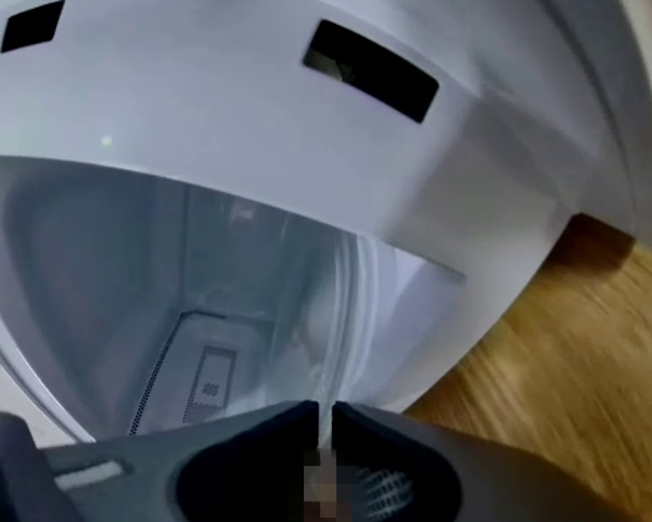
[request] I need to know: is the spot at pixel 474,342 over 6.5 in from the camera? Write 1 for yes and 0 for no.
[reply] 0
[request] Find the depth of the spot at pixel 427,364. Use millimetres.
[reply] 75 mm.
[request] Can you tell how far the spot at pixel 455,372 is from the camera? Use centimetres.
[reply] 9 cm.
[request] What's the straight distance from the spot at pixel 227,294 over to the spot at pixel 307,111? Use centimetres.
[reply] 33 cm.
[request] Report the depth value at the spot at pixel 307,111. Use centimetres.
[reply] 4 cm.
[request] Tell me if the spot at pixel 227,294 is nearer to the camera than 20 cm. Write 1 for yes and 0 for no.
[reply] 0
